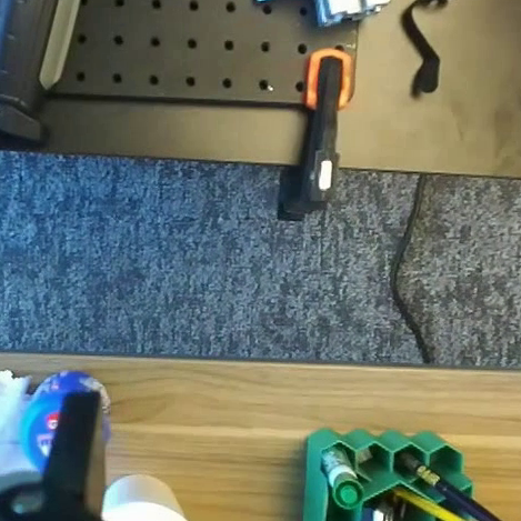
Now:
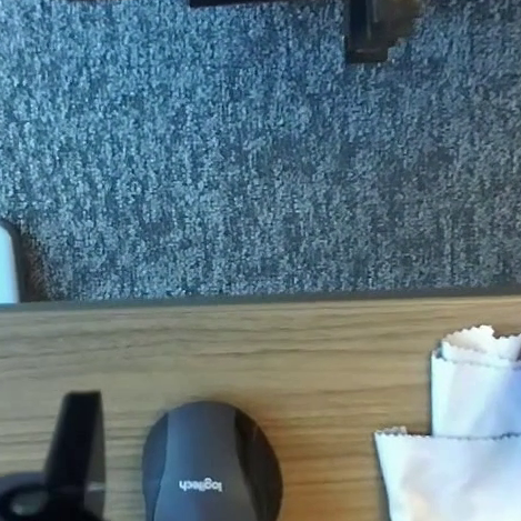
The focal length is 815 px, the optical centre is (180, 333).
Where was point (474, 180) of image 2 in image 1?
[161, 295]
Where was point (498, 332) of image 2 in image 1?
[14, 375]
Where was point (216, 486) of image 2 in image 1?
out of view
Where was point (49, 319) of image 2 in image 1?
out of view
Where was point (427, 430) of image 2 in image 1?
out of view
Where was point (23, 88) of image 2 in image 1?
out of view
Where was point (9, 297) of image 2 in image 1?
out of view
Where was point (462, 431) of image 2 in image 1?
out of view
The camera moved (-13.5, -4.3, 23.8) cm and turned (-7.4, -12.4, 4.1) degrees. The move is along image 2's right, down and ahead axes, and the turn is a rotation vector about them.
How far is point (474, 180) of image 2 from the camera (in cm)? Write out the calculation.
Same point in image 1: (161, 295)
Lens distortion: small
With the camera's turn undone = (161, 295) rotated by (7.4, 12.4, -4.1) degrees = (334, 181)
Disparity in x = 334 - 474 = -140 px
Pixels from centre = 334 - 180 = 154 px
Depth = (focal length * move right - pixels from centre * move ahead) / disparity = (815 * (-13.5) - 154 * 23.8) / (-140) = (-11002.5 - 3665.2) / (-140) = -14667.7 / (-140) = 104.8 cm
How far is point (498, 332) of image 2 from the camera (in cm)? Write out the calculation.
Same point in image 1: (14, 375)
Lens distortion: small
With the camera's turn undone = (14, 375) rotated by (7.4, 12.4, -4.1) degrees = (192, 275)
Disparity in x = 192 - 498 = -306 px
Pixels from centre = 192 - 180 = 12 px
Depth = (focal length * move right - pixels from centre * move ahead) / disparity = (815 * (-13.5) - 12 * 23.8) / (-306) = (-11002.5 - 285.6) / (-306) = -11288.1 / (-306) = 36.9 cm
